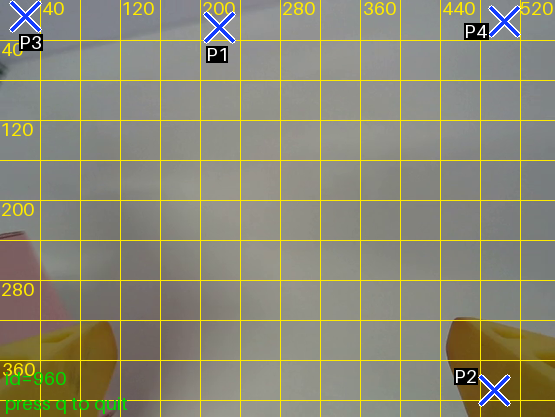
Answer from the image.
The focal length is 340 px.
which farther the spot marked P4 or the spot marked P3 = spot marked P3
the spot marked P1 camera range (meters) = 0.495
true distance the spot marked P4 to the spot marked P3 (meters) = 0.702
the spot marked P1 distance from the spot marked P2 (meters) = 0.537
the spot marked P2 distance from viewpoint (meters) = 0.076
